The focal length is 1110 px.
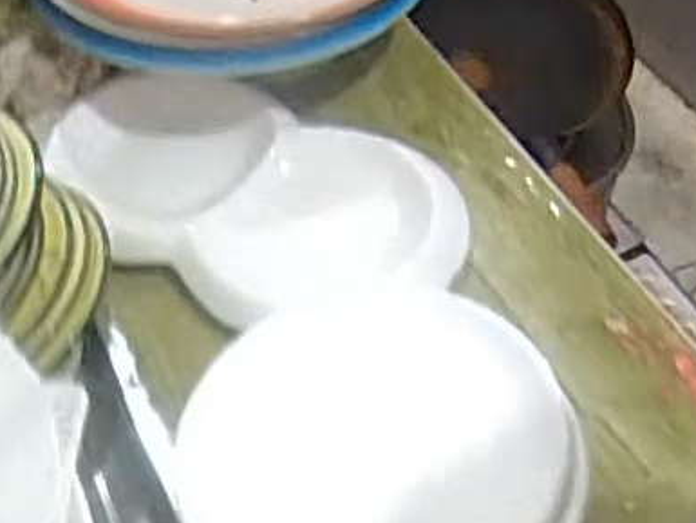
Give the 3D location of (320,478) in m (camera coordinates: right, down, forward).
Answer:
(-0.011, 0.090, 0.464)

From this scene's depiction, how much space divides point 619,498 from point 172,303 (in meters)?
0.278

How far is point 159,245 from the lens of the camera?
68.0 cm

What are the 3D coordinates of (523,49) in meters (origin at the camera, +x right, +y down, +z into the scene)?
(0.219, -0.264, 1.364)

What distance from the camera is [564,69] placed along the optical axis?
4.505 feet

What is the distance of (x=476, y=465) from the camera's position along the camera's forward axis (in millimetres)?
449

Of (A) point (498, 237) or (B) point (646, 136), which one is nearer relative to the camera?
(A) point (498, 237)

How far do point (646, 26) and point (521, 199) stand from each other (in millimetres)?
1302

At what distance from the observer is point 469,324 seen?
508 mm

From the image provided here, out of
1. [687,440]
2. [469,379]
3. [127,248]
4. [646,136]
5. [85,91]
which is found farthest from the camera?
[646,136]

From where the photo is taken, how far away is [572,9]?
1.357 metres

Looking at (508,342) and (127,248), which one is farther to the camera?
(127,248)

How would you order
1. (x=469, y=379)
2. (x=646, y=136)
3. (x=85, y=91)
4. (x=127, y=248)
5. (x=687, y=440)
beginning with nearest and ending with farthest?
(x=469, y=379) → (x=687, y=440) → (x=127, y=248) → (x=85, y=91) → (x=646, y=136)

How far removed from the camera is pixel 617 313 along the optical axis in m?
0.644

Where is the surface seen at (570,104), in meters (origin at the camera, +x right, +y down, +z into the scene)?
(0.280, -0.198, 1.377)

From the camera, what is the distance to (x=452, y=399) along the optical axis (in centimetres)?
47.5

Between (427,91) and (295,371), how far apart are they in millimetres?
338

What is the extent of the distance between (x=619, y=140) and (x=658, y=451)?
75.5 cm

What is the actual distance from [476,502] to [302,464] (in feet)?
0.252

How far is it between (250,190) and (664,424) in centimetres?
28.7

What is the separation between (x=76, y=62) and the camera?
0.747 m

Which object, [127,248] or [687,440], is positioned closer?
[687,440]

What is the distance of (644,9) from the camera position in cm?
185.9
